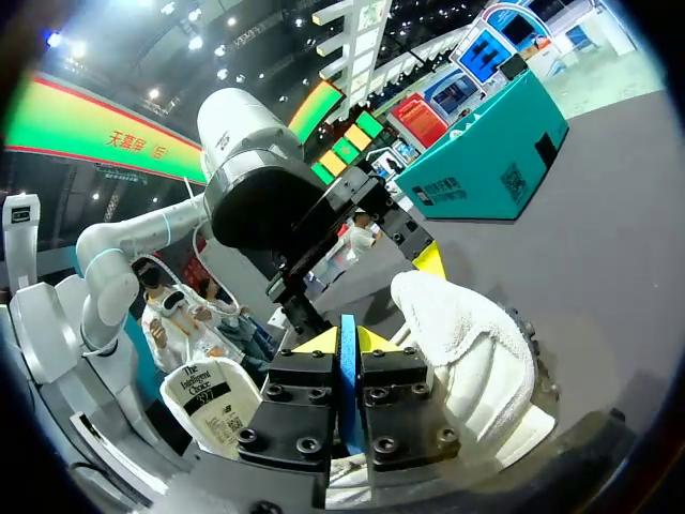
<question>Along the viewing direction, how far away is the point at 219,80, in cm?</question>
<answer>399 centimeters</answer>
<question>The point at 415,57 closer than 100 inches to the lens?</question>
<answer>nope</answer>
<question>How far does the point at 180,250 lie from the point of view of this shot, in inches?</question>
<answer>204 inches</answer>
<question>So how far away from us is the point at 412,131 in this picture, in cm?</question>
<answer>648 centimeters</answer>
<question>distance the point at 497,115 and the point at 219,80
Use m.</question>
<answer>6.57 meters</answer>
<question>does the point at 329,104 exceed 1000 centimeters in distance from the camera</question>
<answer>nope</answer>
